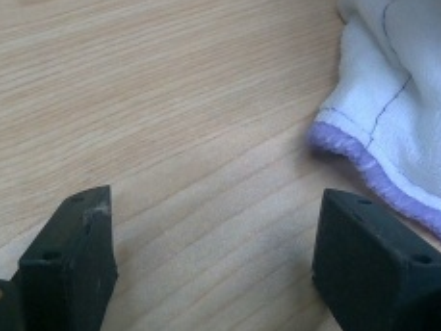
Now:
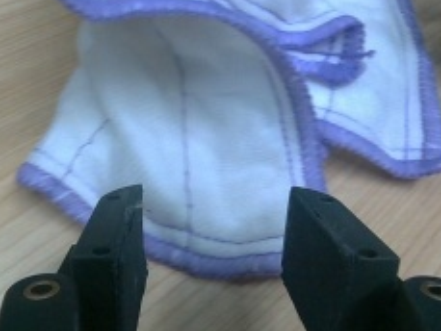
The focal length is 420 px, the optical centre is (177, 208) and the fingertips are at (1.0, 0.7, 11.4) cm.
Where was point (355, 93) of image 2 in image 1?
out of view
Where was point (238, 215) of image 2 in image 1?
out of view
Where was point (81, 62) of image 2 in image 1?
[366, 21]
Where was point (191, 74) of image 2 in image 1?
out of view
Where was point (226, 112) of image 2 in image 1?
out of view
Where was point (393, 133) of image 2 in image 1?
out of view
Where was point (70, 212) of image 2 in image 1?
[374, 184]
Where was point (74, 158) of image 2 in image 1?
[374, 126]
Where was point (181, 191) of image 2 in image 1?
out of view
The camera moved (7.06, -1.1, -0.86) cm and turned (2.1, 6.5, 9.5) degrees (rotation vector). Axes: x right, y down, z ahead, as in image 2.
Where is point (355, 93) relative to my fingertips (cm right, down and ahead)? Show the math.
In image 1: out of view, so can't triangulate
Depth ≈ 14.6 cm
Right of the camera = (x - centre x) * depth / focal length = (355 - 177) * 14.6 / 420 = 6.2 cm
Down from the camera = (y - centre y) * depth / focal length = (93 - 208) * 14.6 / 420 = -4.0 cm
Offset = (right, down, depth) - fingertips = (6.2, -4.0, 14.6) - (1.0, 0.7, 11.4) = (5.2, -4.7, 3.2) cm
Would the fingertips close on that exact spot? no
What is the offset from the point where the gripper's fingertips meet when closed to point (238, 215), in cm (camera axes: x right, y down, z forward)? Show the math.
In image 1: out of view, so can't triangulate
Depth ≈ 12.7 cm
Right of the camera = (x - centre x) * depth / focal length = (238 - 177) * 12.7 / 420 = 1.8 cm
Down from the camera = (y - centre y) * depth / focal length = (215 - 208) * 12.7 / 420 = 0.2 cm
Offset = (right, down, depth) - fingertips = (1.8, 0.2, 12.7) - (1.0, 0.7, 11.4) = (0.8, -0.5, 1.3) cm
Would the fingertips close on that exact spot? maybe
